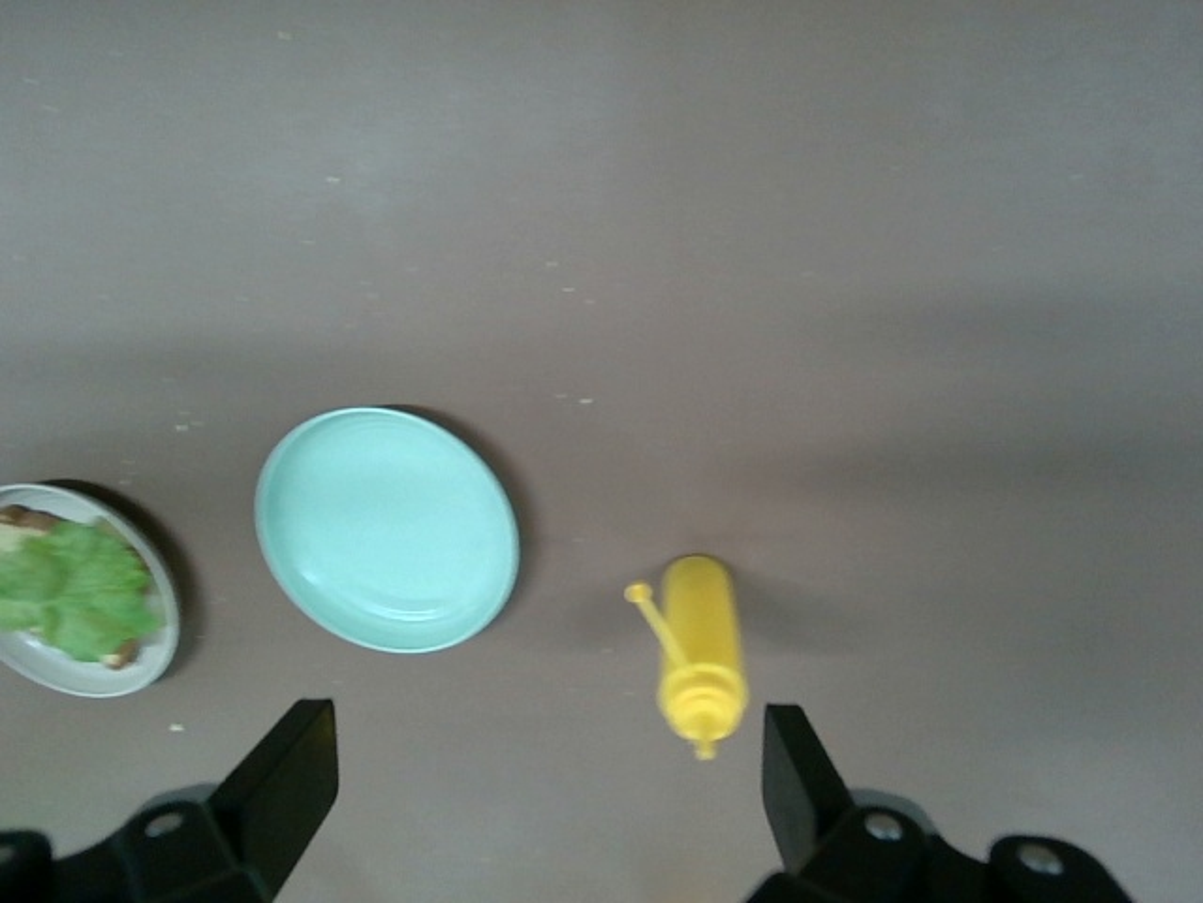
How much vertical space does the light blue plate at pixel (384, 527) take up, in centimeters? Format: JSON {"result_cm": 2.1}
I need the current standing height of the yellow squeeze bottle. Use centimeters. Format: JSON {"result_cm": 15.6}
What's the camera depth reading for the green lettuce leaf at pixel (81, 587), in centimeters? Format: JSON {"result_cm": 59.7}
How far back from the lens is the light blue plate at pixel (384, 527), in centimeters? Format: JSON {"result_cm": 55.8}
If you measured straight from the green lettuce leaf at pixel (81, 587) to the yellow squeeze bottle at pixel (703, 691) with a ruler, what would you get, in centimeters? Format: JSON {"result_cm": 52.8}
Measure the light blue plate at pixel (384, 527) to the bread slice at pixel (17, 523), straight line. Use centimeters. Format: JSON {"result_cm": 30.8}
